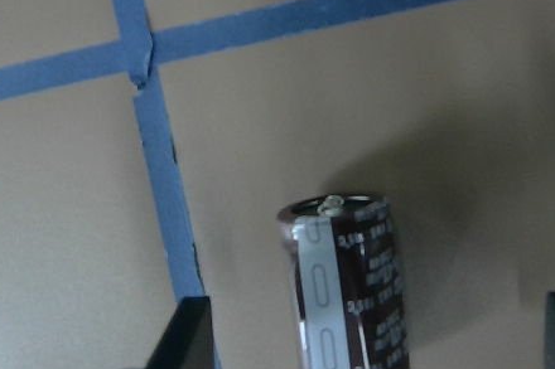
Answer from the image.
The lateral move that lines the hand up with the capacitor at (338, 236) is 1.0 centimetres left.
